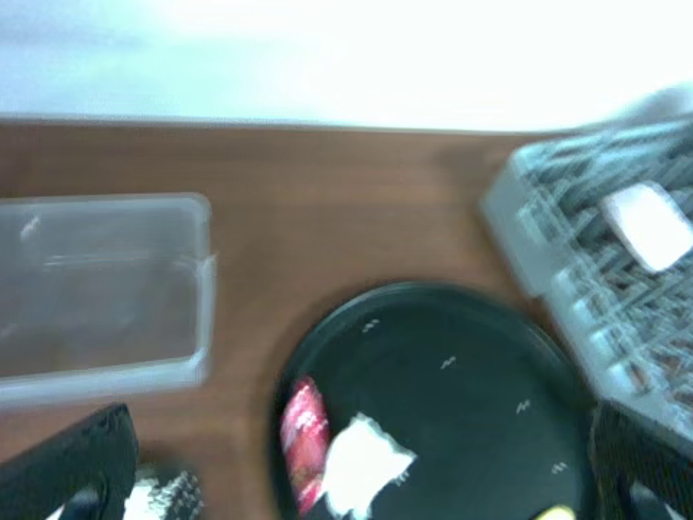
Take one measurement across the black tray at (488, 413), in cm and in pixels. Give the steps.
Physical span ~ 35.9 cm
Edges: (275, 401), (591, 401)
Span in pixels = 591 - 275 = 316 px
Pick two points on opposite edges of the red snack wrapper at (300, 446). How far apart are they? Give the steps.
Physical span ~ 4.3 cm
Edges: (284, 449), (328, 442)
Span in pixels = sqrt((328 - 284)**2 + (449 - 442)**2) = 45 px
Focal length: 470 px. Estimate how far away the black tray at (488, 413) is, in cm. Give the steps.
Distance from the camera = focal length * physical span / span in pixels = 470 * 35.9 / 316 = 53.4 cm
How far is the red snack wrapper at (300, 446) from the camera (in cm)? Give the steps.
Distance from the camera = focal length * physical span / span in pixels = 470 * 4.3 / 45 = 44.9 cm
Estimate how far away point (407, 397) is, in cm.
51.8
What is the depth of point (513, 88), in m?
0.69
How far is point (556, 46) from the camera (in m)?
0.64
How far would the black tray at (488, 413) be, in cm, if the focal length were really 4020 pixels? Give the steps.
Distance from the camera = focal length * physical span / span in pixels = 4020 * 35.9 / 316 = 456.7 cm
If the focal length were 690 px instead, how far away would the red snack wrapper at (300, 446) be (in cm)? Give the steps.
Distance from the camera = focal length * physical span / span in pixels = 690 * 4.3 / 45 = 65.9 cm
